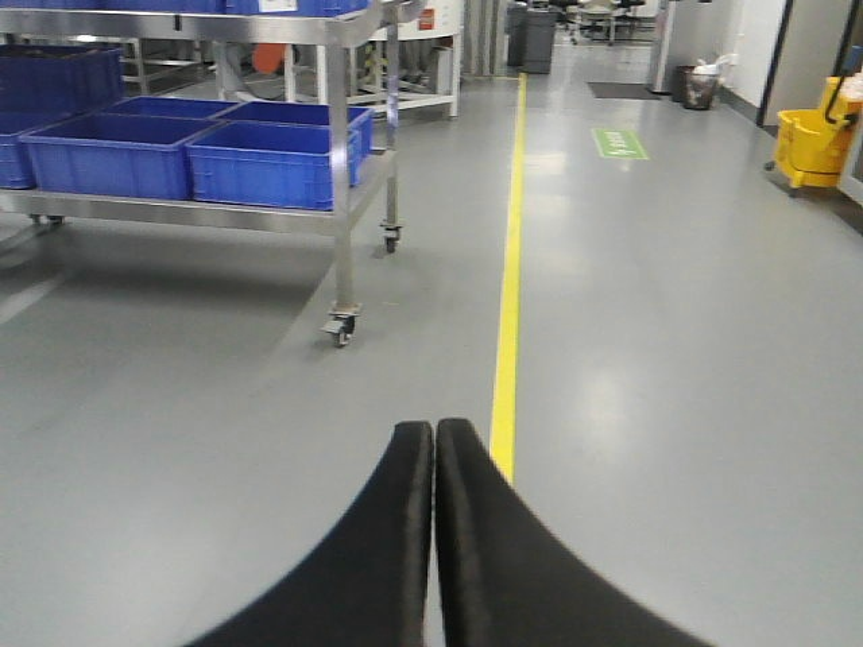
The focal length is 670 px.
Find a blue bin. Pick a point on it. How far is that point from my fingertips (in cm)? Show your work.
Where the fingertips would meet: pixel (432, 467), depth: about 12.0 cm
Blue bin: pixel (95, 154), depth: about 192.9 cm
Ahead = object depth - fingertip depth = 192.9 - 12.0 = 180.9 cm
Right of the fingertips: about -96.5 cm
Down from the fingertips: about -45.3 cm
Total distance = sqrt(ahead^2 + right^2 + down^2) = sqrt(180.9^2 + (-96.5)^2 + (-45.3)^2) = 210.0 cm
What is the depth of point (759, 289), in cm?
242.2
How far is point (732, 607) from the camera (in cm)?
121.0
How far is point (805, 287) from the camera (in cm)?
244.2
